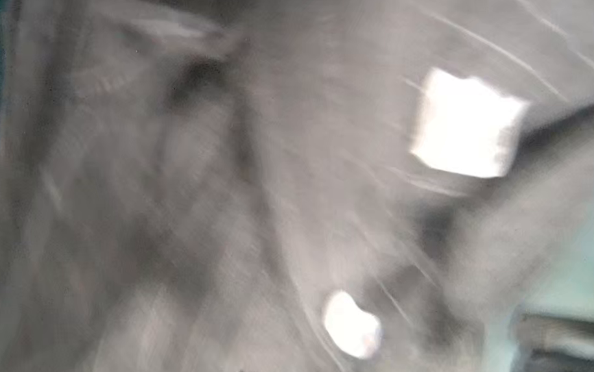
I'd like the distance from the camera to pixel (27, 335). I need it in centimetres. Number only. 9.8
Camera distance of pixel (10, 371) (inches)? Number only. 3.9
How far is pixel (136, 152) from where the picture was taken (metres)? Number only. 0.098
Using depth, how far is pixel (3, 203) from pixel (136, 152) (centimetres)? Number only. 3.1
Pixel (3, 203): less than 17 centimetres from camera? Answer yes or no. Yes
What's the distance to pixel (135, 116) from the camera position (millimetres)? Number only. 95
